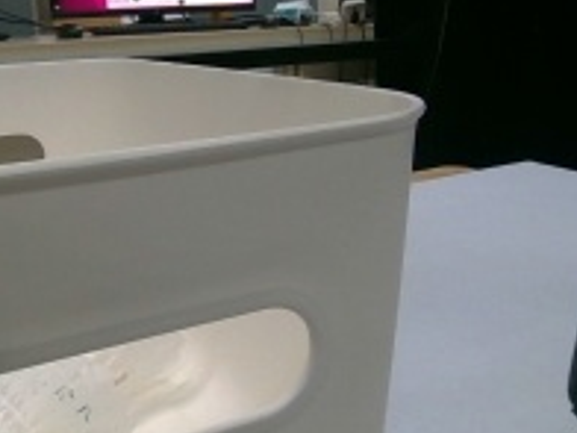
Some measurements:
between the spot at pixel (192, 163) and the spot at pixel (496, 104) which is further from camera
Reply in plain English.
I'd go with the spot at pixel (496, 104).

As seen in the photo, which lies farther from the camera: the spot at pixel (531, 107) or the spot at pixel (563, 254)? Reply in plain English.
The spot at pixel (531, 107) is the farther one.

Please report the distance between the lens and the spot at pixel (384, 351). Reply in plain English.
Roughly 7 inches.

